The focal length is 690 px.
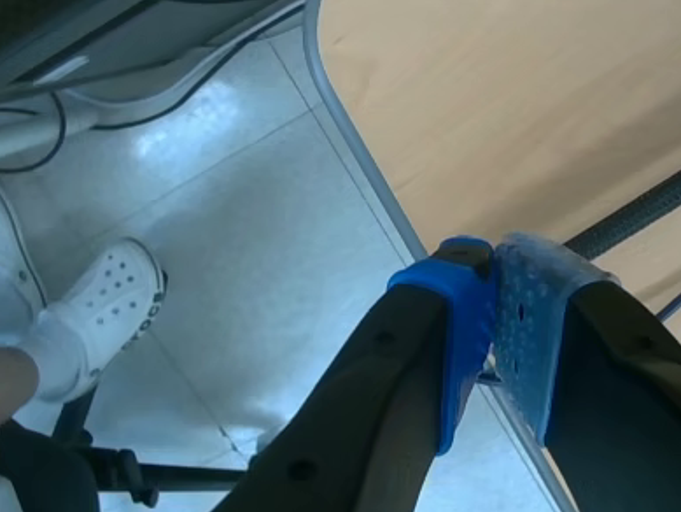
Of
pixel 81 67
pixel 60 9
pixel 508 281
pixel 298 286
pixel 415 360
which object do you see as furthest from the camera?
pixel 298 286

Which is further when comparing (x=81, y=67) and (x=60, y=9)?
(x=81, y=67)

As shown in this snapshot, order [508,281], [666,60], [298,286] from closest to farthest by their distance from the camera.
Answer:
[508,281], [666,60], [298,286]

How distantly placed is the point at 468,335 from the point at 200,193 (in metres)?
1.048

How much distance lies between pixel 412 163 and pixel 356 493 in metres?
0.281

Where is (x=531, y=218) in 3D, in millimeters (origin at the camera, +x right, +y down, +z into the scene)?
(96, -19, 336)

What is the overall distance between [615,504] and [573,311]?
0.088 feet

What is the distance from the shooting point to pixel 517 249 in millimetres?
122

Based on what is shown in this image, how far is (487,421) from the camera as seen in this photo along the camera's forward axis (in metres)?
1.160

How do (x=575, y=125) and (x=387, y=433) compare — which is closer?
(x=387, y=433)

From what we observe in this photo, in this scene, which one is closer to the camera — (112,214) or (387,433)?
(387,433)

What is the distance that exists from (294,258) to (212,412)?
331 millimetres

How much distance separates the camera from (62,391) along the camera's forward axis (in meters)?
1.005

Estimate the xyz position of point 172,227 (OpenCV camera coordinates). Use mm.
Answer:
(-267, -47, 1154)

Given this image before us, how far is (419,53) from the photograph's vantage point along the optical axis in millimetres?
319

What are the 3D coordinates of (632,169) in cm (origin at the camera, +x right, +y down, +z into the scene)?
(14.3, -4.2, 32.0)

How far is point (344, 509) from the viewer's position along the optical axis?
0.064m

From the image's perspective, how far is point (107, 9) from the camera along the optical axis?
54.7 cm

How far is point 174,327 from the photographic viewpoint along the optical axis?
1.210 metres

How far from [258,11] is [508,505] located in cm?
92.0

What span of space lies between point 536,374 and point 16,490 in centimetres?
73.8

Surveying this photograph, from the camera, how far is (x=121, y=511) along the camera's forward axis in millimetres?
1345

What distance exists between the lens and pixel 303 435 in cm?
7.5
